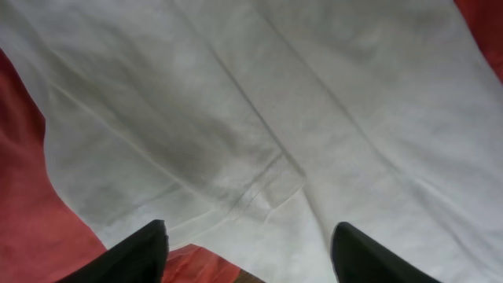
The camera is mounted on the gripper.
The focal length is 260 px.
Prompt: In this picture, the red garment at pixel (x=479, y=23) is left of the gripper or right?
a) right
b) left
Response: a

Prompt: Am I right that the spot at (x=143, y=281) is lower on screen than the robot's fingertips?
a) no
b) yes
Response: b

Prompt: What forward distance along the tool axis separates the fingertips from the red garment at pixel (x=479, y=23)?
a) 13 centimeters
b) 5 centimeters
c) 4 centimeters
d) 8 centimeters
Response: d

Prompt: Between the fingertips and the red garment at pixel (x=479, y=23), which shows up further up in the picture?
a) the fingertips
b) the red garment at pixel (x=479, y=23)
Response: b

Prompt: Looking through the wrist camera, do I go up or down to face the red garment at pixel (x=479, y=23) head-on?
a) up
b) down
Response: a

